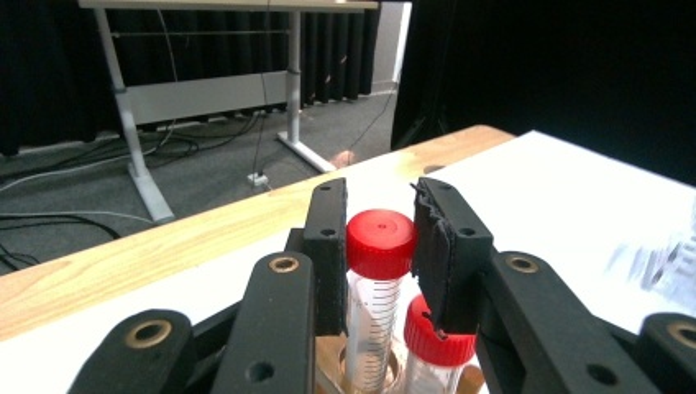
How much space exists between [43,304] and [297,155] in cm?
159.1

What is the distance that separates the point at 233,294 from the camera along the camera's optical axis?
0.891 feet

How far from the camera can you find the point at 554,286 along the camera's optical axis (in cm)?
6.3

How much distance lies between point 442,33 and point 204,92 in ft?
3.34

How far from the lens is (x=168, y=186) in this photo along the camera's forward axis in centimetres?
152.3

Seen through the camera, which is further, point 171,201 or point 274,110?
point 274,110

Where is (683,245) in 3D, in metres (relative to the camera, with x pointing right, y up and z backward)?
(0.269, -0.038, -0.284)

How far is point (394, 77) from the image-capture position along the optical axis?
2.89 meters

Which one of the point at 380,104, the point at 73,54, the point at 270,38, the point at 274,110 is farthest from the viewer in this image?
the point at 380,104

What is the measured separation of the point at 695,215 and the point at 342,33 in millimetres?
2219

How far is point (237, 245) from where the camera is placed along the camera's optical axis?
34.6 cm

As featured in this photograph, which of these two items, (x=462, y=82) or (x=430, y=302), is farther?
(x=462, y=82)

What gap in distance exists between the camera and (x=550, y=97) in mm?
1110

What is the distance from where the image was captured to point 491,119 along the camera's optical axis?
133.2 centimetres

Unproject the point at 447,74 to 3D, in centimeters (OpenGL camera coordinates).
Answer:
(40.9, 50.7, -146.5)

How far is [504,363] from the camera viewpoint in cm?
6.7

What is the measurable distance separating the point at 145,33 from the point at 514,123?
1.53 m
